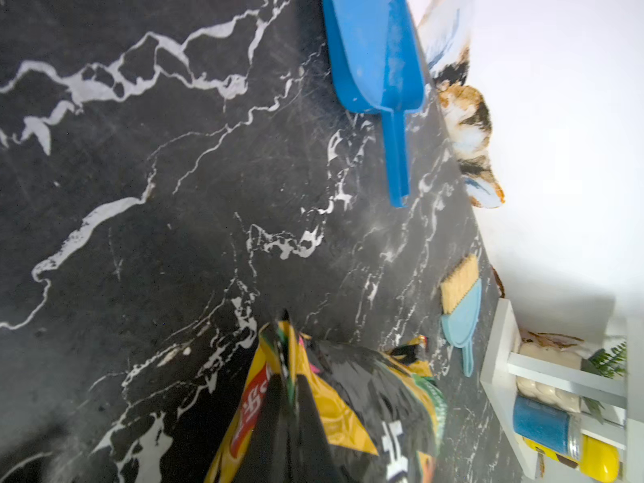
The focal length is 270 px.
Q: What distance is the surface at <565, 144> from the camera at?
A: 352 mm.
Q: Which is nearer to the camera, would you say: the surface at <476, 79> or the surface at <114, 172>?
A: The surface at <114, 172>.
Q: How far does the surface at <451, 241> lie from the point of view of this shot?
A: 379 mm.
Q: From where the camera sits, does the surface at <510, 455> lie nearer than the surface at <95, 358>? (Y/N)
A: N.
